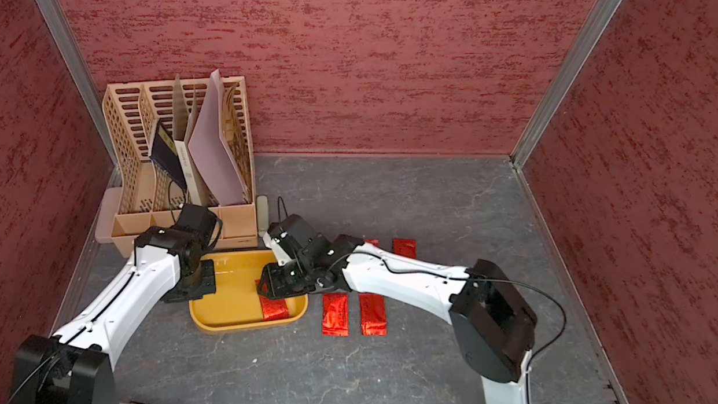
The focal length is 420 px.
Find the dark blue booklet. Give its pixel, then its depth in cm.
(162, 154), 99.9 cm
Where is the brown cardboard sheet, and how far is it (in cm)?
(179, 96), 101.9 cm
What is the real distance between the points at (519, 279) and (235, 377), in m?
0.689
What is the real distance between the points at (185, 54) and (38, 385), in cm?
80.0
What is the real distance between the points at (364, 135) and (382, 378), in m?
0.662
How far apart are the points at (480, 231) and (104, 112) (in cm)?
96.2
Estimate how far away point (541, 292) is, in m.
0.969
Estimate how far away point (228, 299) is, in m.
0.916
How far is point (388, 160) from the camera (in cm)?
122.8
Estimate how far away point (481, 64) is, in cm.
103.6
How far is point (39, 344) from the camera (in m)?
0.435
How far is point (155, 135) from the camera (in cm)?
103.6
